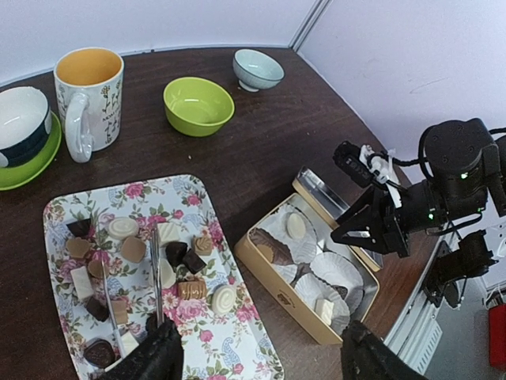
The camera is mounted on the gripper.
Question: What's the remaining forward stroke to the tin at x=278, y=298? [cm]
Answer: 17.7 cm.

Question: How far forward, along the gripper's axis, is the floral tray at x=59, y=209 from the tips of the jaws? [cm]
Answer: 16.5 cm.

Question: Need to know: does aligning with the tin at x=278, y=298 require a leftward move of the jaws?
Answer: Nope.

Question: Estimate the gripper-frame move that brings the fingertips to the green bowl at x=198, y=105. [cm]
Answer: Left: 10.9 cm, then up: 5.3 cm, then forward: 39.0 cm.

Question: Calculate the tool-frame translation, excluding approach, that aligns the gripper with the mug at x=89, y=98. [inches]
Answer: Left: 7.5 in, then up: 3.5 in.

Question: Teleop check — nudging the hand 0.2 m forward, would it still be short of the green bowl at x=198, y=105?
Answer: Yep.

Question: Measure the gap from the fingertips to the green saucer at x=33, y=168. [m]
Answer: 0.350 m.

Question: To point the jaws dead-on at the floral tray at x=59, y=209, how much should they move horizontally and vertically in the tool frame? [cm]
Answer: Left: 24.4 cm, then down: 3.3 cm.

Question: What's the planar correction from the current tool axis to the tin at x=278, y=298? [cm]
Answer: Right: 2.1 cm, then down: 16.1 cm.

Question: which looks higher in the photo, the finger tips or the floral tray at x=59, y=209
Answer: The floral tray at x=59, y=209.

